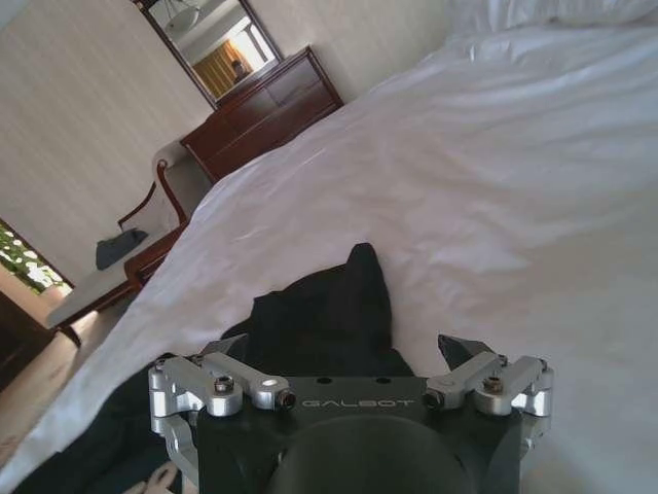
What's the distance from my viewpoint to the point at (19, 306)? Reply in plain English.
=> The depth of the point at (19, 306) is 4.28 m.
What's the depth of the point at (198, 162) in this frame? Reply in plain English.
=> The photo places the point at (198, 162) at a depth of 3.02 m.
Measure the straight-line distance from the point at (19, 306) to the point at (459, 269). Reply in plain English.
=> The vector from the point at (19, 306) to the point at (459, 269) has a length of 5.21 m.
Can you tell how far the point at (615, 273) is from the camera? Reply in plain English.
=> The camera is separated from the point at (615, 273) by 0.25 m.
What's the camera's distance to the point at (44, 163)? Reply in plain English.
=> From the viewpoint of this photo, the point at (44, 163) is 3.49 m away.
Please determine how far apart the point at (615, 273) and the point at (198, 162) are. Reply in plain English.
=> The 3D distance between the point at (615, 273) and the point at (198, 162) comes to 3.06 m.
